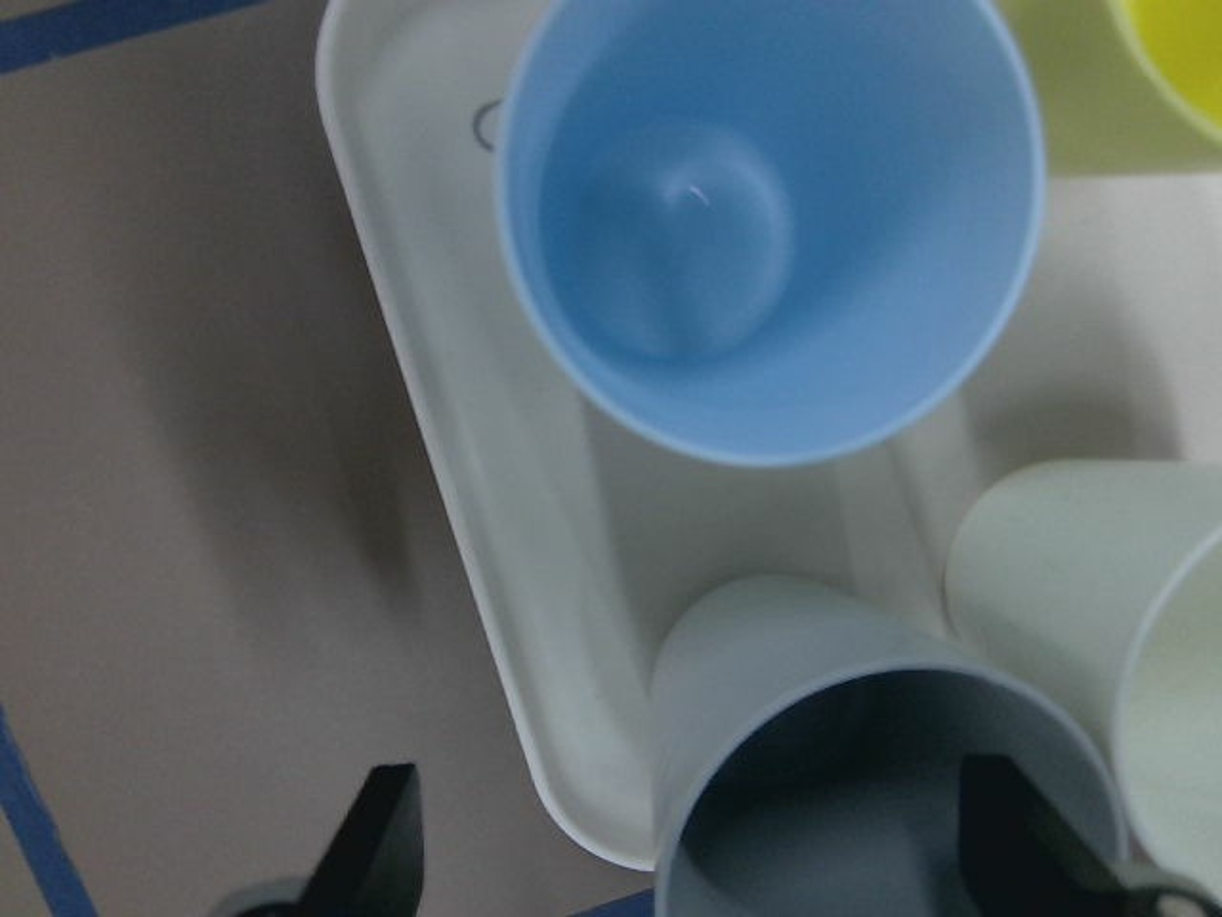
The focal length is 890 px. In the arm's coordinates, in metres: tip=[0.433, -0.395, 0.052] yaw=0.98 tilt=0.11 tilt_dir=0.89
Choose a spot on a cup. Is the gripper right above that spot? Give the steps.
Cup: at (816, 725)
Spot straight below the gripper: (664, 724)
Error right in the picture ≈ 0.041 m
Error up in the picture ≈ -0.014 m
Picture right, in the arm's axes = (cos(yaw), sin(yaw)) = (cos(0.98), sin(0.98)) = (0.557, 0.830)
Picture up, in the arm's axes = (-sin(yaw), cos(yaw)) = (-0.830, 0.557)
Move = error right · picture right + error up · picture up = 0.041 · (0.557, 0.830) + (-0.014) · (-0.830, 0.557) = (0.034, 0.026) m
Target = tip + move = (0.433, -0.395) + (0.034, 0.026) = (0.467, -0.369) m
Distance to move = √(0.034² + 0.026²) = 0.043 m
Lined up (within 0.02 m)? 0.043 ≥ 0.02, so no
